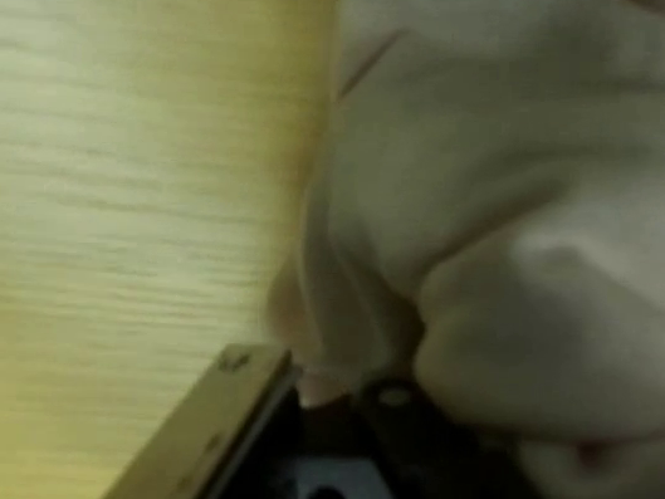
1. In the actual world, the surface at (6, 404) is how far from the surface at (639, 234)?
A) 17.0 centimetres
B) 163.1 centimetres
C) 76.8 centimetres
D) 36.2 centimetres
A
2. please estimate depth for the surface at (639, 234)
A) 12.2 centimetres
B) 25.6 centimetres
A
3. Who is nearer to the camera, the surface at (425, 253) or the surface at (142, 5)?
A) the surface at (142, 5)
B) the surface at (425, 253)
B
4. depth of the surface at (448, 64)
A) 14.6 centimetres
B) 24.7 centimetres
A
5. Are the camera and the surface at (619, 345) separated by more than 27 centimetres?
A) No
B) Yes
A
6. Out of the surface at (57, 39) and the surface at (6, 404), which one is the farther away?
A) the surface at (6, 404)
B) the surface at (57, 39)
A
7. what is distance between the surface at (142, 5) and the surface at (57, 39)
A) 3.5 centimetres
B) 1.8 centimetres
B
8. How far is the surface at (619, 345) from the surface at (425, 253)?
A) 5.5 centimetres
B) 9.2 centimetres
C) 3.3 centimetres
C
